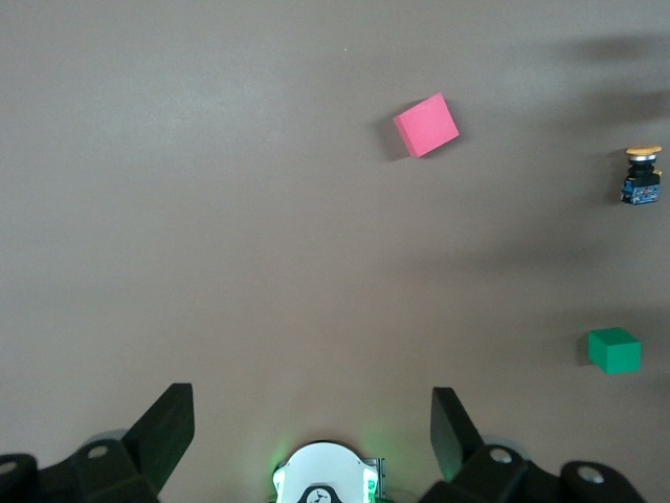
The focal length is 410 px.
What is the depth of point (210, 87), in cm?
56.7
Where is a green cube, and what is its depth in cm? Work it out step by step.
Location: (615, 351)
Edges: (615, 328), (615, 373)
Size in the image = 373 - 328 = 45 px
Real size ≈ 7.0 cm
Distance = focal length × real size / size in the image = 410 × 7.0 / 45 = 63.8 cm
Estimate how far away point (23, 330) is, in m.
0.674
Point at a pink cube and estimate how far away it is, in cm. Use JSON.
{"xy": [426, 125], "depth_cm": 51.7}
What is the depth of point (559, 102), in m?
0.562
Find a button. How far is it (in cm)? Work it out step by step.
Location: (641, 176)
Edges: (641, 148), (641, 203)
Size in the image = 203 - 148 = 55 px
Real size ≈ 7.7 cm
Distance = focal length × real size / size in the image = 410 × 7.7 / 55 = 57.4 cm
